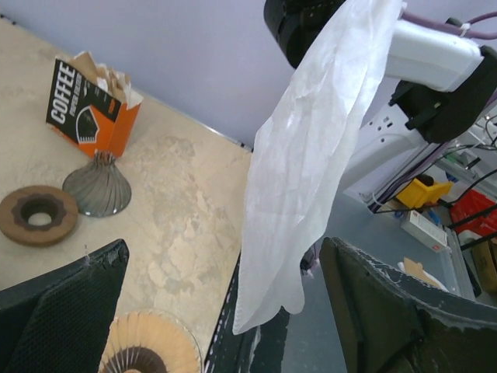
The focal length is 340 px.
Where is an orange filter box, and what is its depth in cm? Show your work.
Pixel: (95, 102)
Edge pixels: (51, 91), (134, 120)
Span in pixels = sqrt((134 - 51)**2 + (120 - 91)**2) = 88 px
Real span ~ 15.2 cm
Distance from the camera = focal length * real span / span in pixels = 340 * 15.2 / 88 = 58.7 cm
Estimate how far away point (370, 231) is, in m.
0.81
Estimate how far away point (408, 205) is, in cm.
90.5
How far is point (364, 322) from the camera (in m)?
0.11
